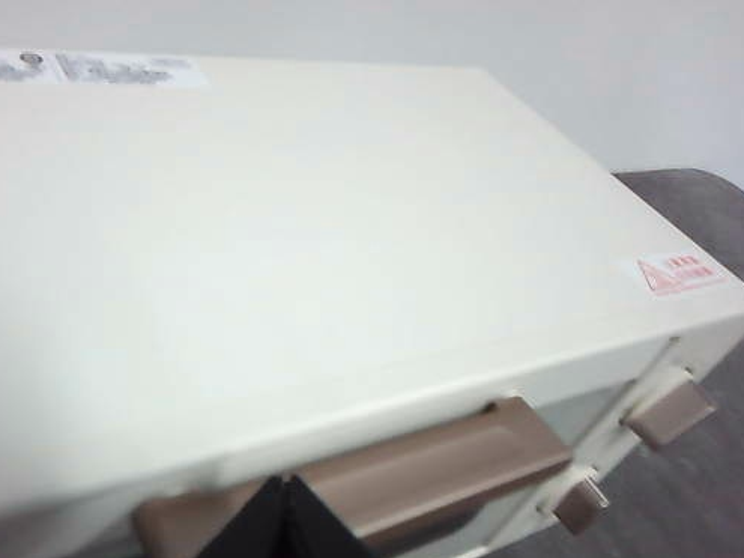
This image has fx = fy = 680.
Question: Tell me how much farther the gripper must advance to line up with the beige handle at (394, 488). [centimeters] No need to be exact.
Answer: 6

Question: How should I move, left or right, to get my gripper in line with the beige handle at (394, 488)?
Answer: right

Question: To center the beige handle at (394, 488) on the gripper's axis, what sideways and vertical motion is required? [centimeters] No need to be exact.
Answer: right by 3; down by 3

